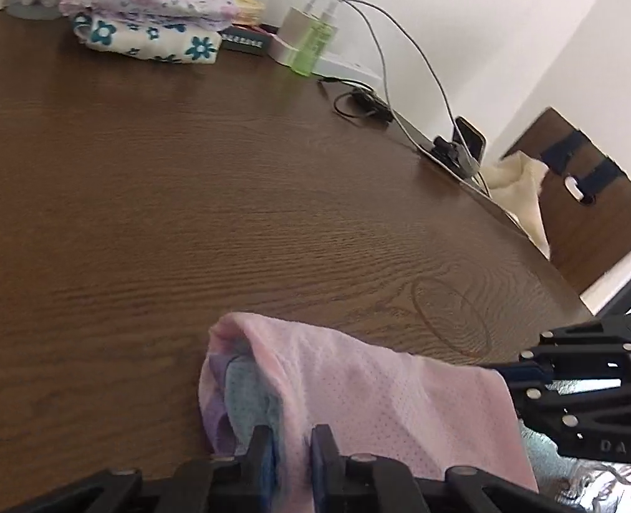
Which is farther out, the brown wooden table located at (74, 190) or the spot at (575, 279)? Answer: The spot at (575, 279)
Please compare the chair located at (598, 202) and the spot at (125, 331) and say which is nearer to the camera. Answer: The spot at (125, 331)
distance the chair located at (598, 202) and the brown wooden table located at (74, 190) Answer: 100.8 centimetres
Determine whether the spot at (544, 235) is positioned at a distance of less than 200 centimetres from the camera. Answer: Yep
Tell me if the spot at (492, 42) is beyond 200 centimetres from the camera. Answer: Nope
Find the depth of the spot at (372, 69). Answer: 90.8 centimetres
